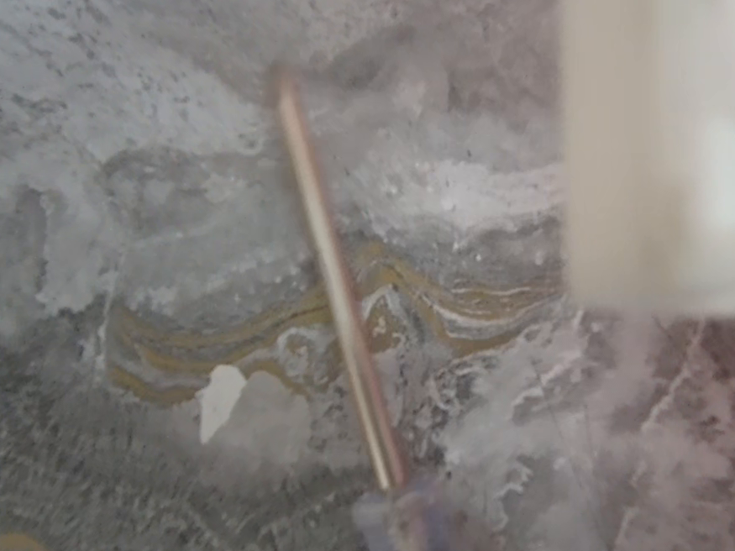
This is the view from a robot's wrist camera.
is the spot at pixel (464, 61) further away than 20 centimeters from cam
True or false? false
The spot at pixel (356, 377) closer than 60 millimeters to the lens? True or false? false
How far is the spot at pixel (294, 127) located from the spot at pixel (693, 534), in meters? 0.102 meters
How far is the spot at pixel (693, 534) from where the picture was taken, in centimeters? 9.4 centimeters
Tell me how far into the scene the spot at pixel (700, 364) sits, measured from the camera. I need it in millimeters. 97 millimeters
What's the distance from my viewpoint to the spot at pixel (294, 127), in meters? 0.110 meters
